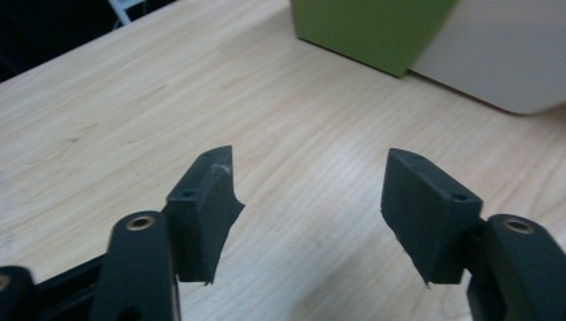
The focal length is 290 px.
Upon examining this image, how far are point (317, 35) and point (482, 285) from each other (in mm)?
237

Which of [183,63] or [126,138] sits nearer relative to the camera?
[126,138]

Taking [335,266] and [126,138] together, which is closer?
[335,266]

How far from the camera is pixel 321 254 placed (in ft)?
0.49

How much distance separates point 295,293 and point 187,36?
0.31 metres

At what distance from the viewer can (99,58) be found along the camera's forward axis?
13.81 inches

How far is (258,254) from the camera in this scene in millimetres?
156

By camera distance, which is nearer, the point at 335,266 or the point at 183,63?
the point at 335,266

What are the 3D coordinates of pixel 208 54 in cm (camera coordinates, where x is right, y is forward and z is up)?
(-7.8, 30.3, 11.2)

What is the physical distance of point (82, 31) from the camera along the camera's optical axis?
1631mm

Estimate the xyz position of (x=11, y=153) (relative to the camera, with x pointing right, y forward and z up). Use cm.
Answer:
(-24.6, 26.0, 0.7)

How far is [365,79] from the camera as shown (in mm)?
227

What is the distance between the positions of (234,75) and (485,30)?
19.1cm

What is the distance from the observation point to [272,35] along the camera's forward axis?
300 mm

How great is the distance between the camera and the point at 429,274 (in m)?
0.08

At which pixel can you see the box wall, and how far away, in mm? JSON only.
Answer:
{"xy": [507, 54], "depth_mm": 158}

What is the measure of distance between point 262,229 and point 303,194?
32 millimetres

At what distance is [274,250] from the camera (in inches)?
6.12
